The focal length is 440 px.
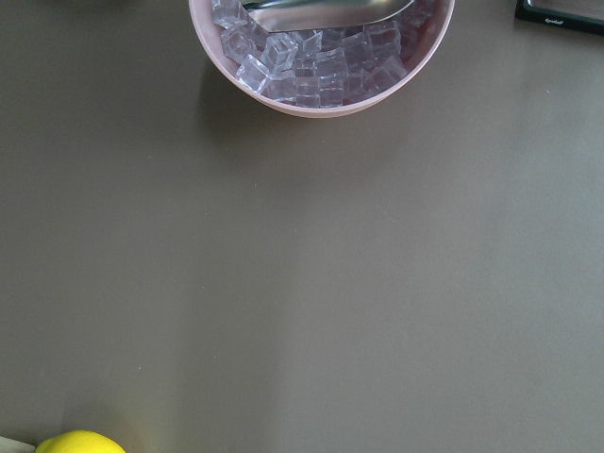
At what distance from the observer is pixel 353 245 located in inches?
16.15

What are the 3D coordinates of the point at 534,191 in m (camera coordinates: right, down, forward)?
(0.216, -0.032, 0.407)

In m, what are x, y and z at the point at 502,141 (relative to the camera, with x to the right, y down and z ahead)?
(0.188, -0.079, 0.411)

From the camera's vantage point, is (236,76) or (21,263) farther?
(21,263)

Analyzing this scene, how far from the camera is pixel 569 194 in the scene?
40.5cm

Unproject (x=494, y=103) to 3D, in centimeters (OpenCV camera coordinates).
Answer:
(18.2, -11.6, 41.4)

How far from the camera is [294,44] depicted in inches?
14.18

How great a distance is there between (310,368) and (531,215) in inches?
9.85

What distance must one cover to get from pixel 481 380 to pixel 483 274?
0.318 ft

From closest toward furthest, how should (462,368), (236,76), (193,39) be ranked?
(236,76) < (462,368) < (193,39)

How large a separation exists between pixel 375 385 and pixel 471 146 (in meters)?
0.240

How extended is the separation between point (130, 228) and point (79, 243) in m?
0.052

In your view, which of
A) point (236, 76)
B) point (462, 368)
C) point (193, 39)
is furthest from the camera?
point (193, 39)

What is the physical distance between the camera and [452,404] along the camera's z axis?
0.397 meters

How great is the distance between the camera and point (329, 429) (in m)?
0.400

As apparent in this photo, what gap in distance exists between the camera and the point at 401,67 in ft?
1.147

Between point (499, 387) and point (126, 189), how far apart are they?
39.5 cm

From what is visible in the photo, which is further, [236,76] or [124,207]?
[124,207]

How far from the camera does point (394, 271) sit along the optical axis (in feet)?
1.336

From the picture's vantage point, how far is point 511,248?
0.404 meters

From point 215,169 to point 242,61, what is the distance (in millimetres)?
105

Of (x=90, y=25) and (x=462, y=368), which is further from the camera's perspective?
(x=90, y=25)

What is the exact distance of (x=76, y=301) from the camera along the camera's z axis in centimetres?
41.7
